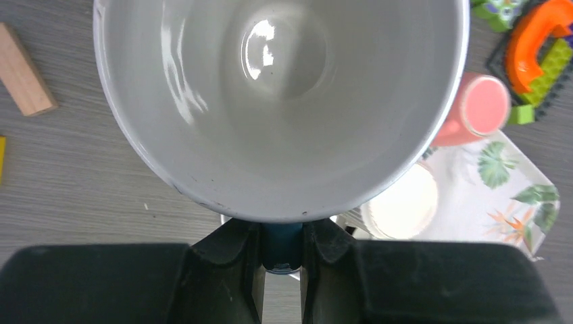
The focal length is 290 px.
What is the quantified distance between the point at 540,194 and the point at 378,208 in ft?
1.204

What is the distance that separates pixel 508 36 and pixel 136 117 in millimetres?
486

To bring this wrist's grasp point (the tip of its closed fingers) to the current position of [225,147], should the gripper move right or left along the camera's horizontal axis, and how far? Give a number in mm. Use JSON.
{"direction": "left", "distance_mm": 20}

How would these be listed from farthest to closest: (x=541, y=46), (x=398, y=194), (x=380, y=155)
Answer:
(x=541, y=46), (x=398, y=194), (x=380, y=155)

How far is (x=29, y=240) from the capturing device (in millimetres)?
282

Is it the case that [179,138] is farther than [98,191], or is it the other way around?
[98,191]

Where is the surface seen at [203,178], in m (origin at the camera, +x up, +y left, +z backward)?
(-0.005, 0.026, -0.092)

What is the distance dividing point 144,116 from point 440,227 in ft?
1.375

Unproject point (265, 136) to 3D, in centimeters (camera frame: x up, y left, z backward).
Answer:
(1.1, 0.8, -12.0)

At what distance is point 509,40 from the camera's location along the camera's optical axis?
1.267 ft

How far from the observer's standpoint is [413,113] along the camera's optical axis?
0.297 feet

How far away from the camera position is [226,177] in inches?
3.86

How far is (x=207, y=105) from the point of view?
115 millimetres

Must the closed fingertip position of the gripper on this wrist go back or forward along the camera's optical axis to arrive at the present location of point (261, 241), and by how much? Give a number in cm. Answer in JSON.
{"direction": "back", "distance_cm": 3.6}

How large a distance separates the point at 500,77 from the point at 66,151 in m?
0.531

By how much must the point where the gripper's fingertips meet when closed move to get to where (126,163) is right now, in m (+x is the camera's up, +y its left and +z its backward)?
(0.018, 0.161, -0.146)

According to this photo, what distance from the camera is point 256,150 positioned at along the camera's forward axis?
0.113 metres

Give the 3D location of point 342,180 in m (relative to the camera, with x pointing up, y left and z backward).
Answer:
(-0.005, -0.018, -0.094)

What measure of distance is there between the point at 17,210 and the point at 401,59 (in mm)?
354

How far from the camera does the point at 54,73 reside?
10.57 inches

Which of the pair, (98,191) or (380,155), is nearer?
(380,155)

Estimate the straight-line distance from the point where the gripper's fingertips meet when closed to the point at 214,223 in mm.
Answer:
201

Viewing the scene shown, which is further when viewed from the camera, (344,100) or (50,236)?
(50,236)

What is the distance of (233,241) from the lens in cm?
8.4

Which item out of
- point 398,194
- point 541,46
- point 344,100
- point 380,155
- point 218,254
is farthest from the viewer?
point 541,46

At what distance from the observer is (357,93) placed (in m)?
0.113

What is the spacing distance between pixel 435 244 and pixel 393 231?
25.3 cm
